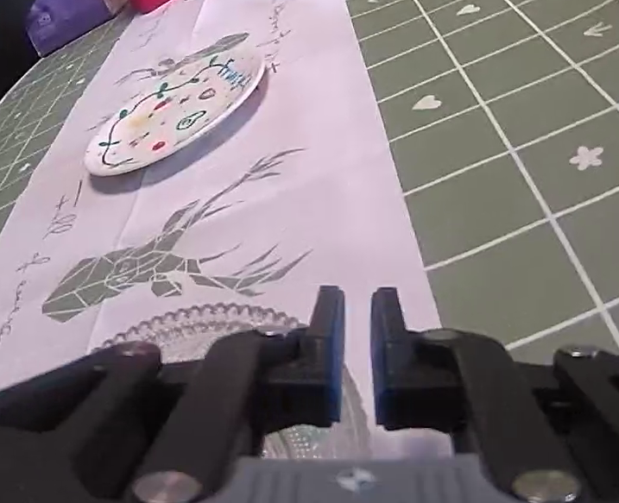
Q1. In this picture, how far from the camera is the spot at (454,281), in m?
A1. 0.221

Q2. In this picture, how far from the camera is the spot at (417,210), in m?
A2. 0.257

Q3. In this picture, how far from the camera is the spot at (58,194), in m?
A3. 0.457

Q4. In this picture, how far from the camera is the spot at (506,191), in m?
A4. 0.241

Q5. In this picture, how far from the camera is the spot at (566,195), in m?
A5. 0.224

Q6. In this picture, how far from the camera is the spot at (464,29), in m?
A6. 0.364

